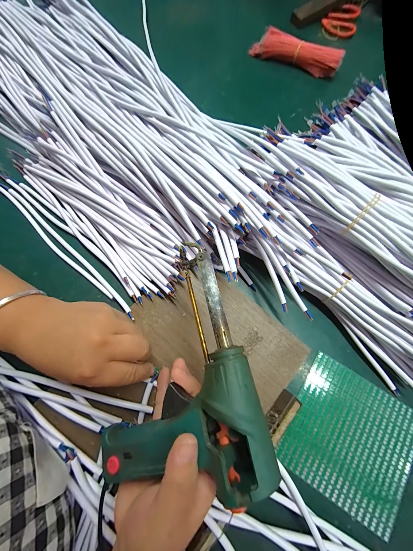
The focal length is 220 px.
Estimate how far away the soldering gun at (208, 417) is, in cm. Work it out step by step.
Edge pixels: (186, 243), (240, 512)
True size ≈ 23.7 cm
Size in pixels = √((240 - 186)² + (512 - 243)²) = 274 px
Depth = focal length · true size / size in pixels = 220 · 23.7 / 274 = 19.0 cm
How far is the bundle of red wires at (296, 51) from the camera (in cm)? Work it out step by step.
Edge pixels: (257, 41), (338, 68)
True size ≈ 16.2 cm
Size in pixels = √((338 - 257)² + (68 - 41)²) = 85 px
Depth = focal length · true size / size in pixels = 220 · 16.2 / 85 = 41.9 cm
